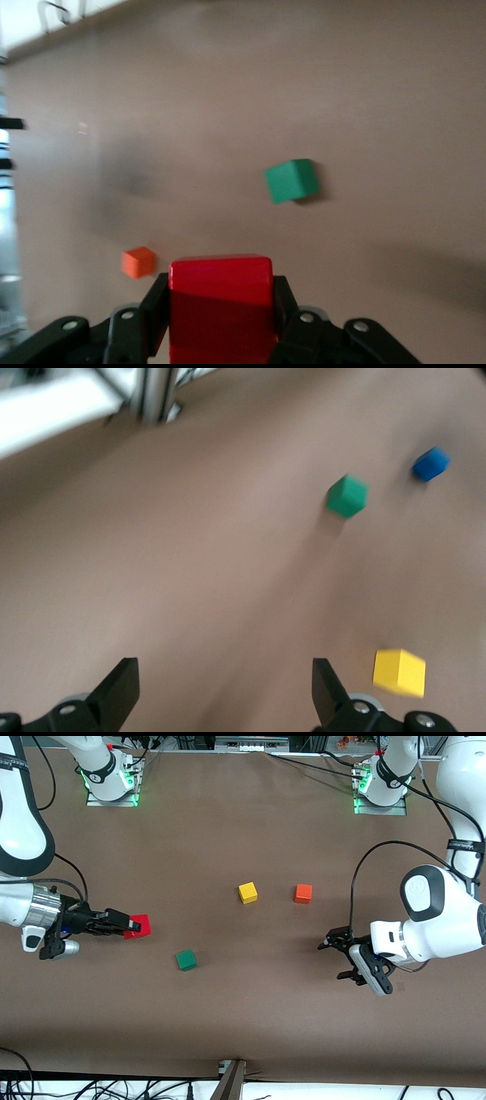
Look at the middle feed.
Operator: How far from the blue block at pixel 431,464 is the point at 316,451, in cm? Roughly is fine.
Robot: 29 cm
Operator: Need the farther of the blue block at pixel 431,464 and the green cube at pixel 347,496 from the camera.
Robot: the blue block
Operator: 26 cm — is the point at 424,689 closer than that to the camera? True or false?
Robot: false
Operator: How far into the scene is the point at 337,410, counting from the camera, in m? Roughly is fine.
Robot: 0.63 m
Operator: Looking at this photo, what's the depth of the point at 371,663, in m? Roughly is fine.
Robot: 0.46 m
